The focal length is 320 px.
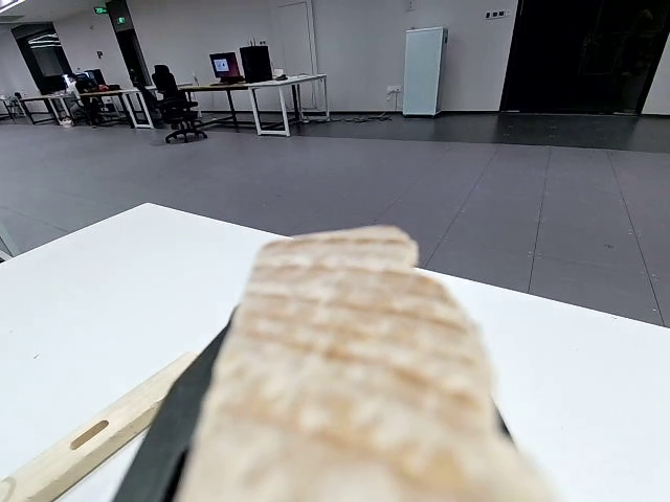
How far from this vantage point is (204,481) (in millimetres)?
72

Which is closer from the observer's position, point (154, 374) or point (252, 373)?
point (252, 373)

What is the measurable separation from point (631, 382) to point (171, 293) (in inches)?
17.98

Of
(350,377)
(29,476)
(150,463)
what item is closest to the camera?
(150,463)

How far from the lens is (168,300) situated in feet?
1.227

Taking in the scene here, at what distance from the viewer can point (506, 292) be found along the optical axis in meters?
0.335

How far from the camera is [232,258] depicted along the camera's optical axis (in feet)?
1.413

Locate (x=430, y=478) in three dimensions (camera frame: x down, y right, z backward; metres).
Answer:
(0.048, 0.022, -0.073)

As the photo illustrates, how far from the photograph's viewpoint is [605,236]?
1.403 meters

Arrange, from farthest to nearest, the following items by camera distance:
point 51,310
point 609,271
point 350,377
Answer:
point 609,271
point 51,310
point 350,377

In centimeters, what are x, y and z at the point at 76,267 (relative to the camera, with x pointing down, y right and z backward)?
(-0.4, -36.2, -44.6)

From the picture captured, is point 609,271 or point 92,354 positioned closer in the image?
point 92,354

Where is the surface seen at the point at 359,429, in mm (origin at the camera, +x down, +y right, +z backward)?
(45, 7, -90)

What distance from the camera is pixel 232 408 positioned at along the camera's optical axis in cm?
8.8

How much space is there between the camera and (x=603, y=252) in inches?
51.93

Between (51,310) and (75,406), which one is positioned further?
(51,310)

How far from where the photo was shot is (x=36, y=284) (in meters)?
0.419

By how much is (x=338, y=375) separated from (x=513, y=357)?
0.798 feet

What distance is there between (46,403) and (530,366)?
0.422 meters

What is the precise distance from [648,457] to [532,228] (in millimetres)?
1507

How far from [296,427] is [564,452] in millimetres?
225

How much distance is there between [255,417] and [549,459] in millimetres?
226

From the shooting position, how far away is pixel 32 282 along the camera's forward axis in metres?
0.425
